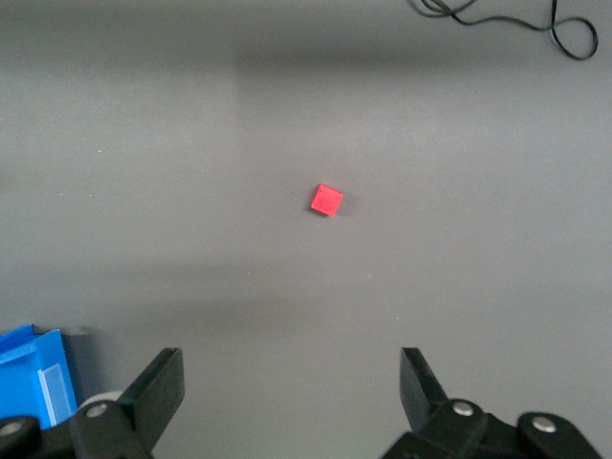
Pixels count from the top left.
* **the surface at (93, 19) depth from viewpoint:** 522 millimetres
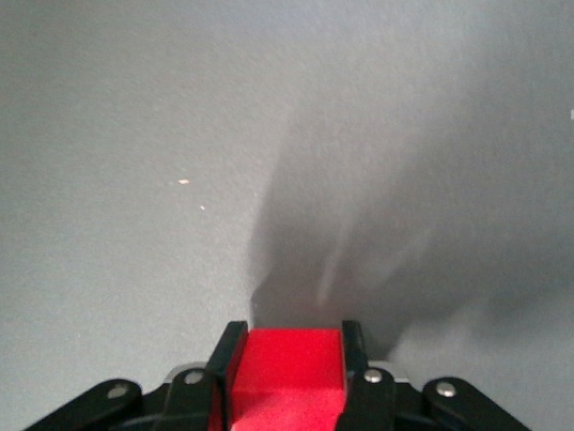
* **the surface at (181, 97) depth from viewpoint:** 153 millimetres
